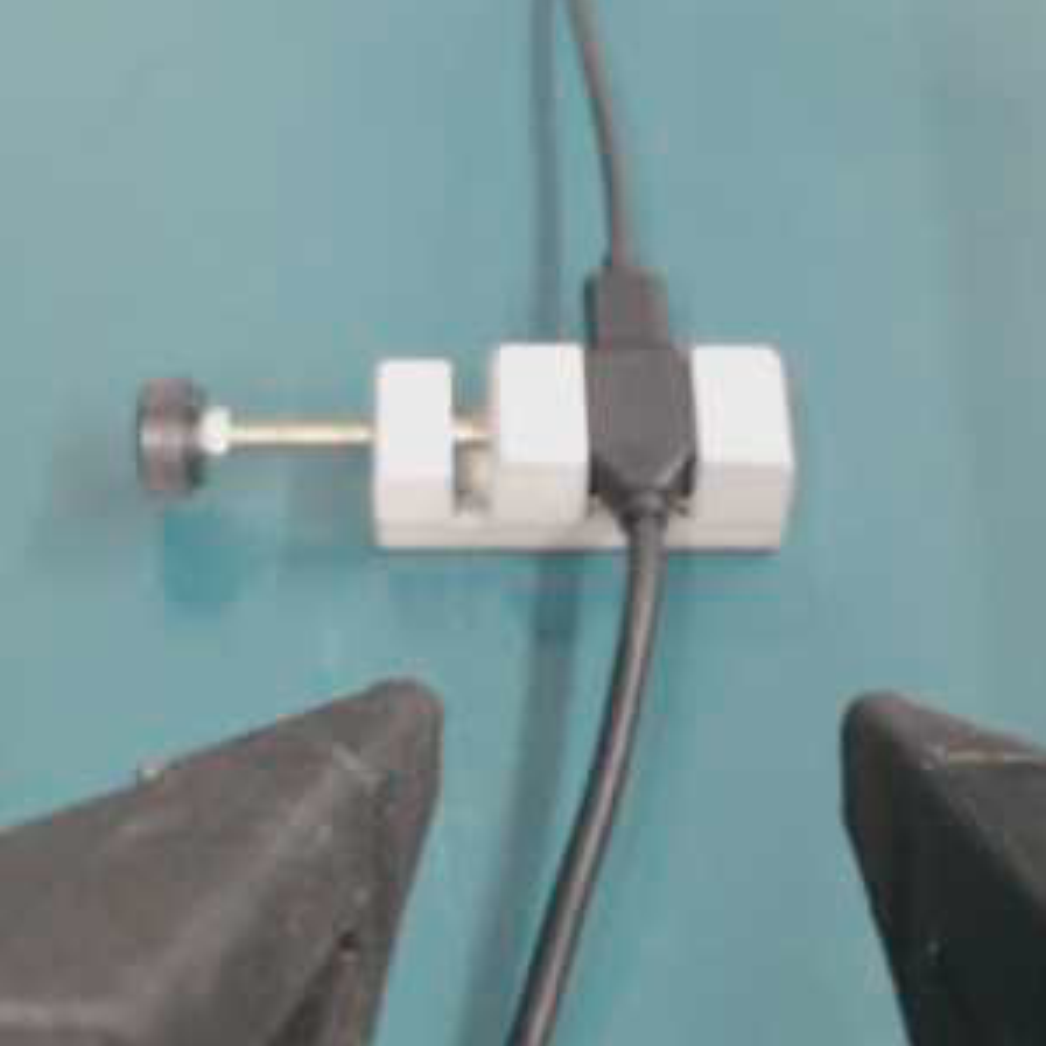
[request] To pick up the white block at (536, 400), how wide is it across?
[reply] Close to 1.3 cm.
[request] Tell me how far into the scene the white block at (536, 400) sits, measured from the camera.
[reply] The camera is 33.2 cm from the white block at (536, 400).
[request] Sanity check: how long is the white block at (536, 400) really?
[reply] About 2.8 cm, I think.
